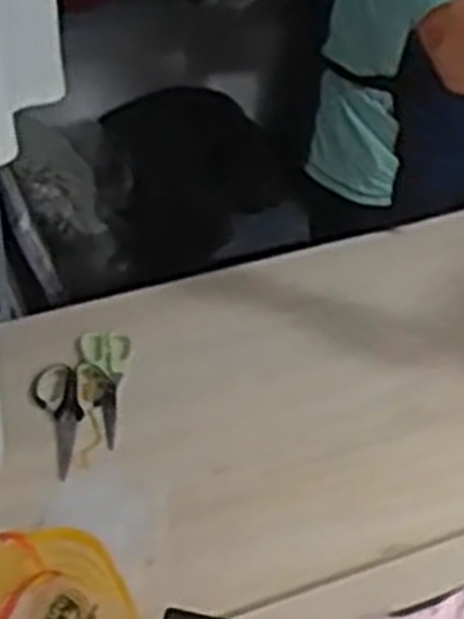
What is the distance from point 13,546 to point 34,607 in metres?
0.06

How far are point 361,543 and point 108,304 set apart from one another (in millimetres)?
480

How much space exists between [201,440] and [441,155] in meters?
0.58

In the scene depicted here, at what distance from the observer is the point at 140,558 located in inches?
44.19

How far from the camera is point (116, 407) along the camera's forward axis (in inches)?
51.35

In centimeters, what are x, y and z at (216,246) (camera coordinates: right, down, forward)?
(-3.7, -14.1, 254.6)

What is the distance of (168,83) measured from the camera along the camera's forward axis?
2542 millimetres

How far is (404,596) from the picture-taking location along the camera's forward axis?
111.6 cm

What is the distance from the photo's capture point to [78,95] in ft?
7.71

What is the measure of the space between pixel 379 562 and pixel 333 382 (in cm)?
27.7

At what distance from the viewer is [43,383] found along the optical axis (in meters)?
1.30

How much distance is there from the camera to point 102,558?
106.7cm

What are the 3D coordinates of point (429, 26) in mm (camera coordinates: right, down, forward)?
(208, -295, 1221)

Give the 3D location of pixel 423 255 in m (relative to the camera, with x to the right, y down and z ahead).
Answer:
(0.276, -0.074, 1.614)

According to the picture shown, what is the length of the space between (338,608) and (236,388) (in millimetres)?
335

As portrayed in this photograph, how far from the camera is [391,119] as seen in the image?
1543 mm

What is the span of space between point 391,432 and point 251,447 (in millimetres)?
169

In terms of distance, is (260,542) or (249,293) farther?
(249,293)

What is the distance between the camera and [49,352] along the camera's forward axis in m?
1.33
